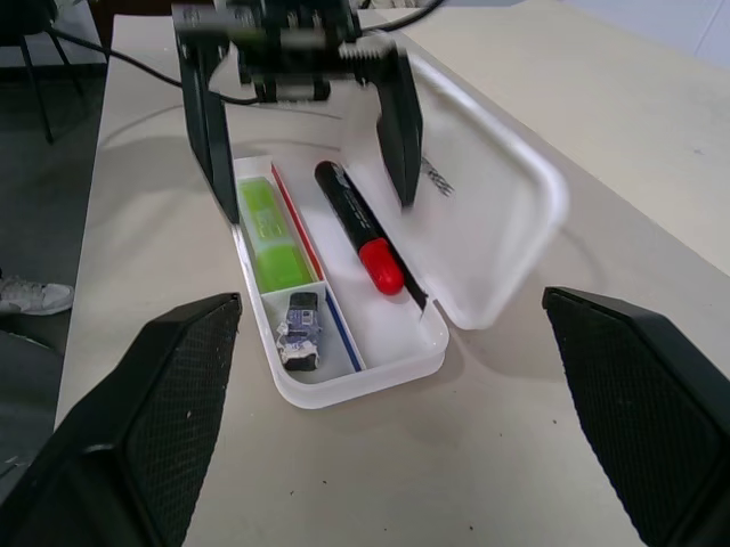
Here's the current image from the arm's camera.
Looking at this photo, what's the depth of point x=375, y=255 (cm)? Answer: 20 centimetres
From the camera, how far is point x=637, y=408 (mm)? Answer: 68 millimetres
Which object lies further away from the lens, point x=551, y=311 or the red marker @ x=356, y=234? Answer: the red marker @ x=356, y=234
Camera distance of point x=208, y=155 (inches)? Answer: 7 inches
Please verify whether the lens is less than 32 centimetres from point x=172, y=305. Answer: yes
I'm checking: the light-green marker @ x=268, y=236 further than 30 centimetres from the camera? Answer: no
